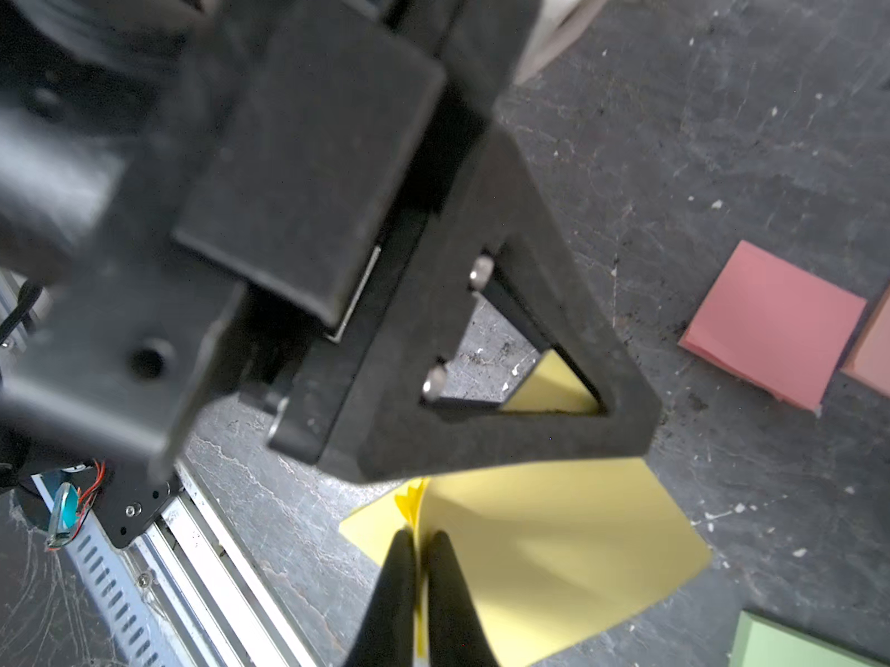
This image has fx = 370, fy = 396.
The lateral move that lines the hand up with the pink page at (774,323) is 22.0 centimetres to the right.
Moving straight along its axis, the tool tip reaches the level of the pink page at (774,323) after 15.5 centimetres.
